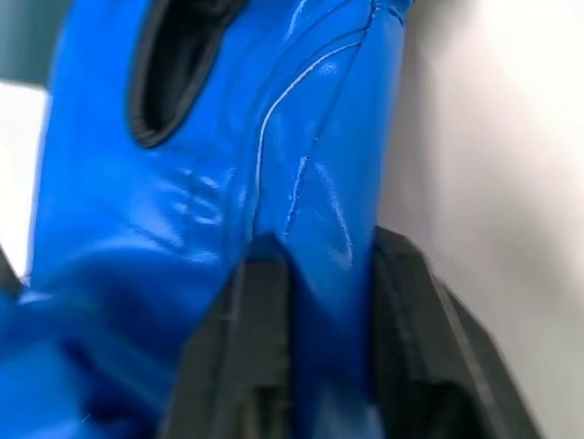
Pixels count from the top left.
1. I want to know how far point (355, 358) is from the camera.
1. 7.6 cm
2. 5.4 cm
1. 7.6 cm
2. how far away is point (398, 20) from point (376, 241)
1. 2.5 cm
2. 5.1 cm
2. 5.1 cm
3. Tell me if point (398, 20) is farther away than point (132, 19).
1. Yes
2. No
2. No
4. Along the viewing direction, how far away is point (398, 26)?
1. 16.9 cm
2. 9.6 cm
2. 9.6 cm
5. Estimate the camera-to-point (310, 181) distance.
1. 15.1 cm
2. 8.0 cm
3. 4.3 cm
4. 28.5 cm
2. 8.0 cm
